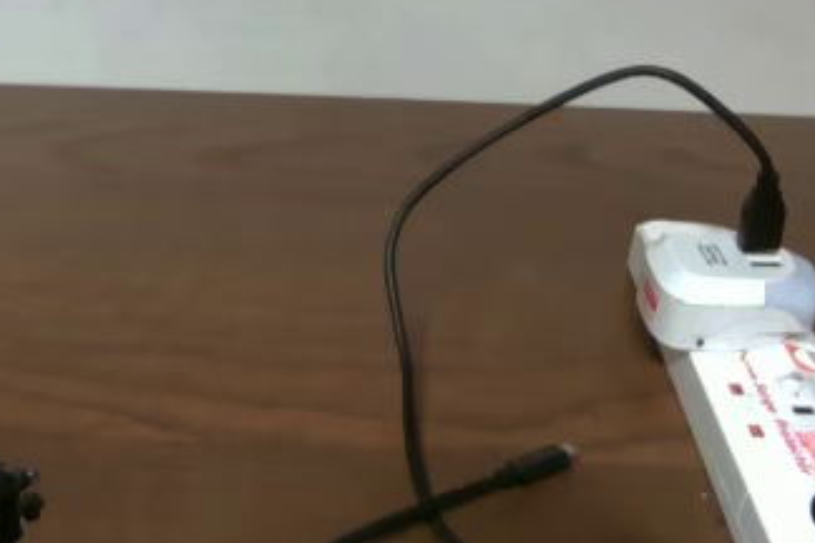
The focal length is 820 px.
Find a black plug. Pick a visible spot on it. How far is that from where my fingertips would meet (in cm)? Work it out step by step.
Where the fingertips would meet: at (392, 516), depth ≈ 9.5 cm
Black plug: at (763, 217), depth ≈ 33.6 cm
Ahead = object depth - fingertip depth = 33.6 - 9.5 = 24.1 cm
Right of the fingertips ≈ 15.2 cm
Down from the fingertips ≈ -3.5 cm
Total distance = √(ahead² + right² + down²) = √(24.1² + 15.2² + (-3.5)²) = 28.7 cm
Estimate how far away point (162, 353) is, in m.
0.362
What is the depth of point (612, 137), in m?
0.561
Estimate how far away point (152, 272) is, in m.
0.412
